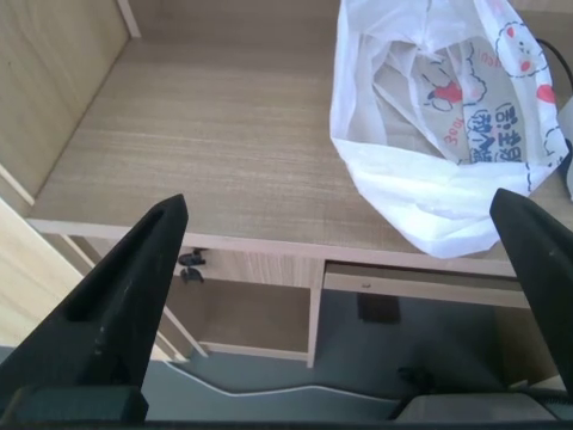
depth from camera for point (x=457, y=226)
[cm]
36.8 cm
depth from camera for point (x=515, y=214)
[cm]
11.5 cm
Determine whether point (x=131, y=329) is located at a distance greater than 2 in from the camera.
yes
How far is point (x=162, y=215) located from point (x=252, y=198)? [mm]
315 mm
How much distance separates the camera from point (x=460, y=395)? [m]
0.956 m
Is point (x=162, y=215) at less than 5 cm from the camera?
no
